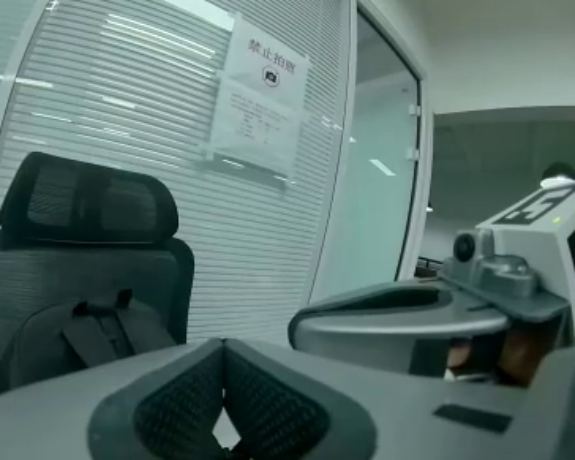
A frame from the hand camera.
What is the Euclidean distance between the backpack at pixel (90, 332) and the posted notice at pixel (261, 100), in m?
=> 0.72 m
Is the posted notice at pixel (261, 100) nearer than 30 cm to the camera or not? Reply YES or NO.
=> NO
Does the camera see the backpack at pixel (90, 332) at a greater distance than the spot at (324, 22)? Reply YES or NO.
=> NO
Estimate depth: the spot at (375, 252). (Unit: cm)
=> 138 cm
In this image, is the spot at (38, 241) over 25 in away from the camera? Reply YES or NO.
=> NO
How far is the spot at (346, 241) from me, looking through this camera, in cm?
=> 116 cm
